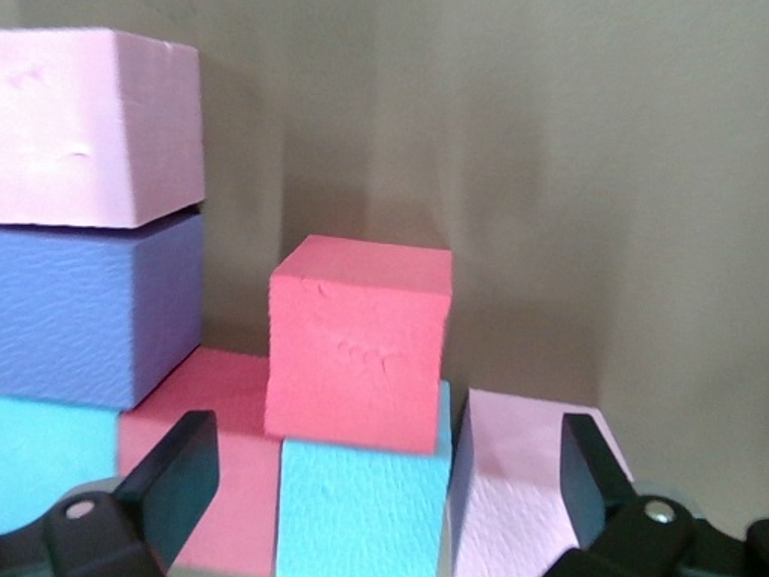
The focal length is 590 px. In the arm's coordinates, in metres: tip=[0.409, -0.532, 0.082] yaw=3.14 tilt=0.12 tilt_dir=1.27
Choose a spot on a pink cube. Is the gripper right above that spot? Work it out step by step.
Pink cube: pixel (232, 543)
Going straight down, the gripper lands at: (399, 388)
Gap right in the picture ~ -0.063 m
Gap up in the picture ~ -0.060 m
Picture right, in the arm's axes = (cos(yaw), sin(yaw)) = (cos(3.14), sin(3.14)) = (-1.000, 0.002)
Picture up, in the arm's axes = (-sin(yaw), cos(yaw)) = (-0.002, -1.000)
Move = gap right * picture right + gap up * picture up = -0.063 * (-1.000, 0.002) + (-0.060) * (-0.002, -1.000) = (0.063, 0.060) m
New position = tip + move = (0.409, -0.532) + (0.063, 0.060) = (0.472, -0.472) m
Distance to move = sqrt(0.063**2 + 0.060**2) = 0.087 m
Lined up (within 0.02 m)? 0.087 >= 0.02, so no
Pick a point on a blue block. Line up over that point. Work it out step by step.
Blue block: pixel (358, 517)
Going straight down, the gripper lands at: (399, 388)
Gap right in the picture ~ -0.016 m
Gap up in the picture ~ -0.049 m
Picture right, in the arm's axes = (cos(yaw), sin(yaw)) = (cos(3.14), sin(3.14)) = (-1.000, 0.002)
Picture up, in the arm's axes = (-sin(yaw), cos(yaw)) = (-0.002, -1.000)
Move = gap right * picture right + gap up * picture up = -0.016 * (-1.000, 0.002) + (-0.049) * (-0.002, -1.000) = (0.016, 0.049) m
New position = tip + move = (0.409, -0.532) + (0.016, 0.049) = (0.425, -0.483) m
Distance to move = sqrt(0.016**2 + 0.049**2) = 0.052 m
Lined up before the move (within 0.02 m)? 0.052 >= 0.02, so no
